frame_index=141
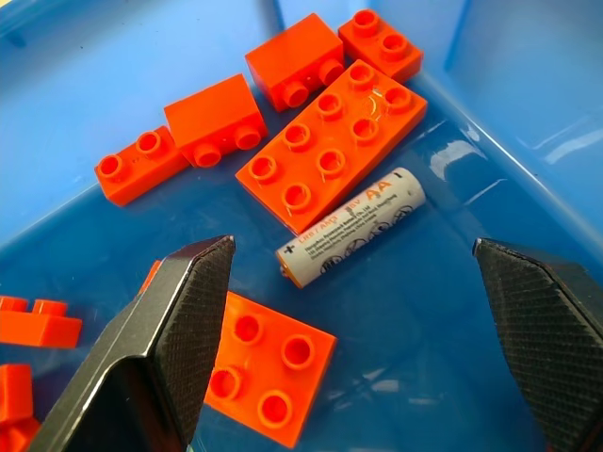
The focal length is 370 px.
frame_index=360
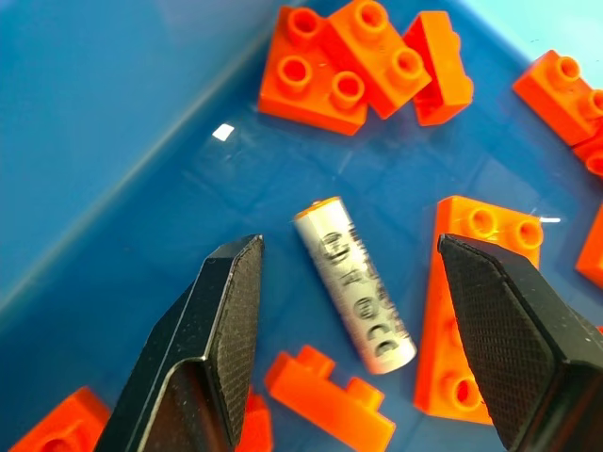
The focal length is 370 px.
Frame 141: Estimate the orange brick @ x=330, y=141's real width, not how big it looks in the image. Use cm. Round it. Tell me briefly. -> The orange brick @ x=330, y=141 is approximately 3 cm in width.
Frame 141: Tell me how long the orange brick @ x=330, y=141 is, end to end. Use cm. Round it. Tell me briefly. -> Lengthwise, the orange brick @ x=330, y=141 comes in at around 6 cm.
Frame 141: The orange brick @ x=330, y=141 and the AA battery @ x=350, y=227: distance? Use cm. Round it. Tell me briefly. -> The distance separating the orange brick @ x=330, y=141 and the AA battery @ x=350, y=227 is roughly 3 cm.
